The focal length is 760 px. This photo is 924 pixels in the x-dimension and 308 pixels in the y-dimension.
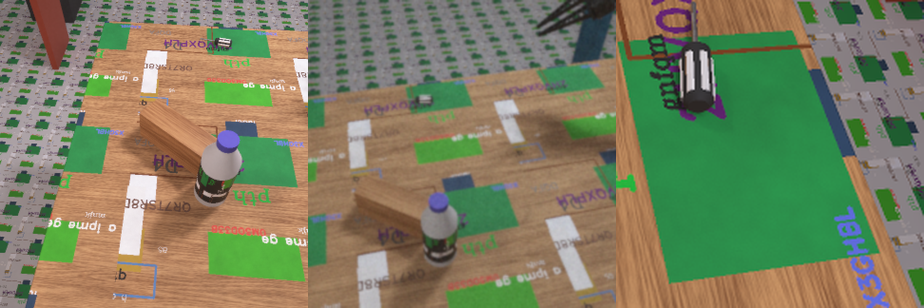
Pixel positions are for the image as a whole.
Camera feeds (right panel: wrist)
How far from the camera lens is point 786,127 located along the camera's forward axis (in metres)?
0.425

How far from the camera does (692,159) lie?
1.306ft

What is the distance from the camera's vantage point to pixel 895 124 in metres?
1.469

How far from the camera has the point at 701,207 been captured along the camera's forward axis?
15.06 inches

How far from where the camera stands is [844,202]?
40.4cm

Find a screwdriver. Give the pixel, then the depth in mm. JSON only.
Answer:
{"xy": [697, 72], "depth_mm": 410}

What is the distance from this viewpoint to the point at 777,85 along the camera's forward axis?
44.1cm
